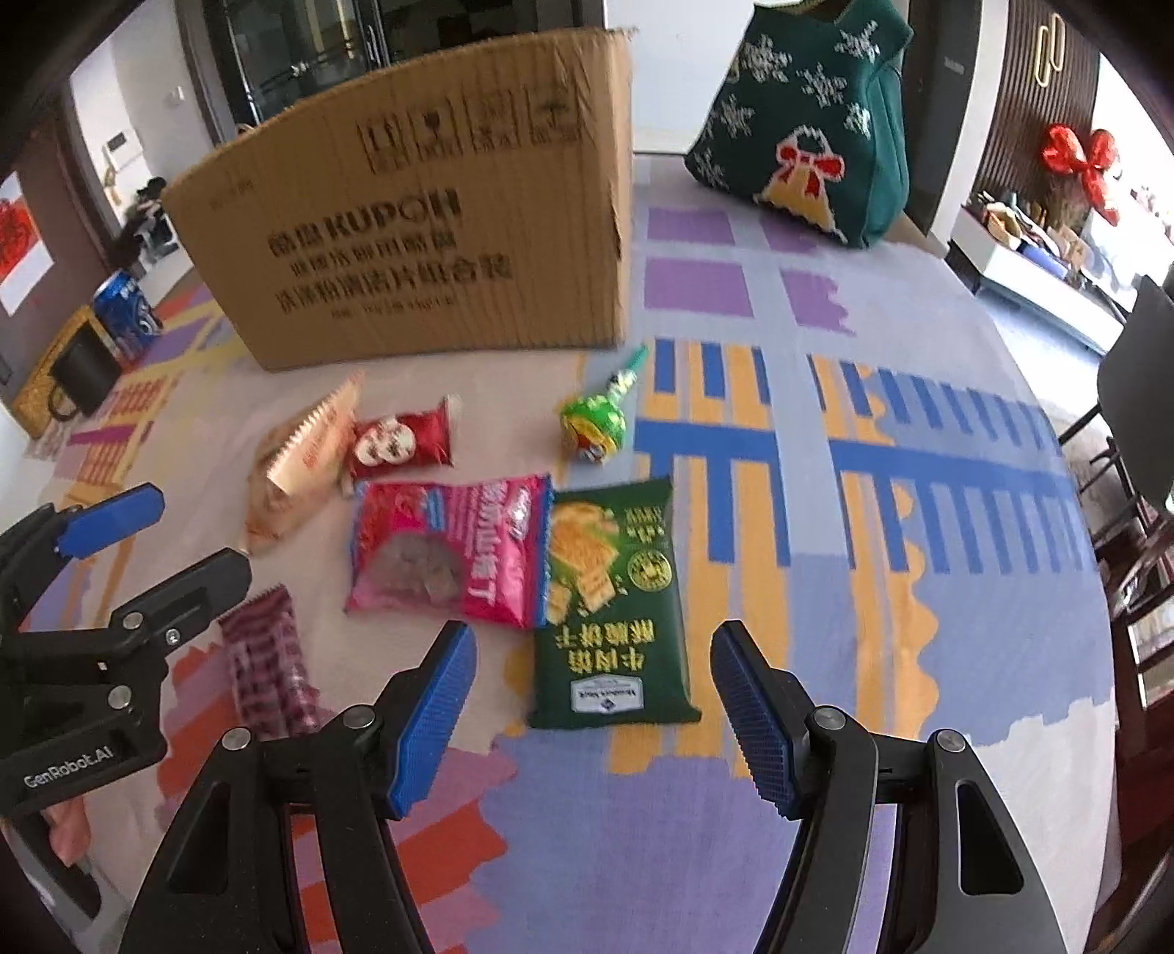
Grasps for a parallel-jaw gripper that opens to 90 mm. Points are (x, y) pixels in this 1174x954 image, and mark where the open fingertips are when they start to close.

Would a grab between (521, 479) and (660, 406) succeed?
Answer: Yes

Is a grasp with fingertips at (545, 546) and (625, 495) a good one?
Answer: No

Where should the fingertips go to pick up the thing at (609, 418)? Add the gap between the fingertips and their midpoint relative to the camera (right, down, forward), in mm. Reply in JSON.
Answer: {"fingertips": [[536, 447], [653, 436]], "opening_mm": 46, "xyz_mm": [0, -25, 175]}

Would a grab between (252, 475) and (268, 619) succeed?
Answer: No

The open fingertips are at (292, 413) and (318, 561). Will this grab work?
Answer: Yes

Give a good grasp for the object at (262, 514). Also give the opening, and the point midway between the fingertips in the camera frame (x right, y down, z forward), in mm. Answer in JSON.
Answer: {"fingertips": [[314, 404], [343, 545]], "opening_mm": 80, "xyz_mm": [-105, -16, 155]}

